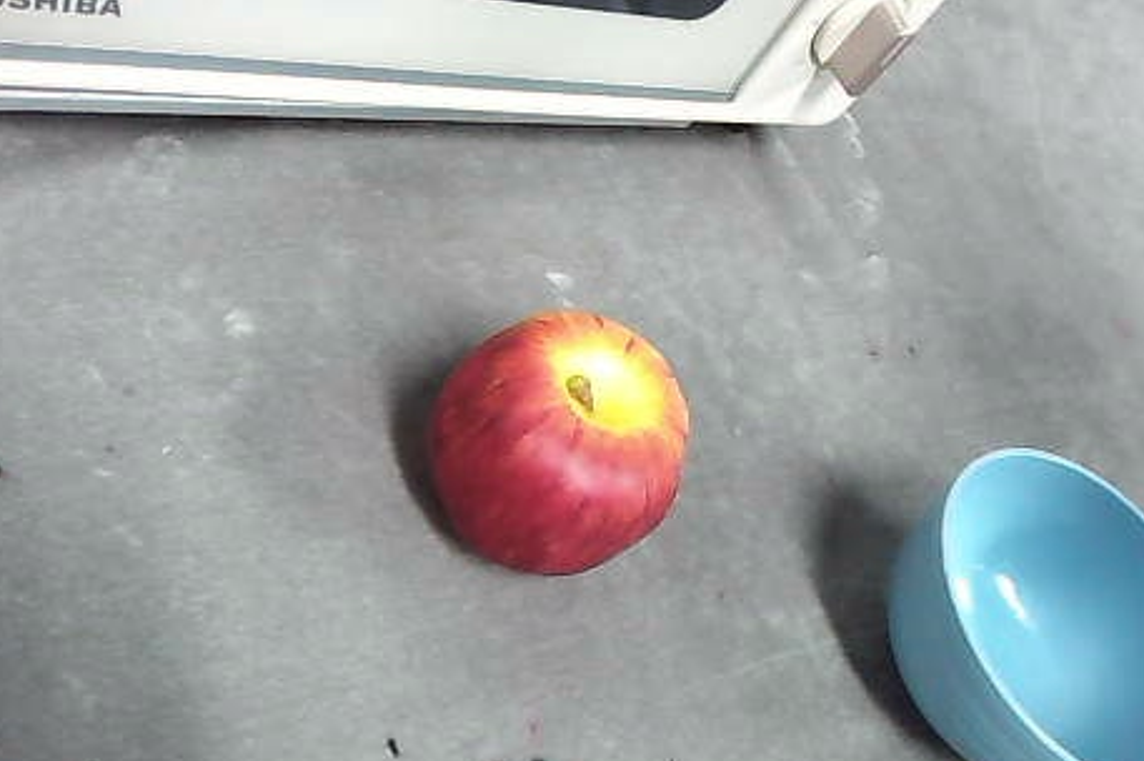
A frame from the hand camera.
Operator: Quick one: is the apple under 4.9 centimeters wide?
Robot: no
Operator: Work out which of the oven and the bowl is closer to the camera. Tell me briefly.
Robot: Going with the oven.
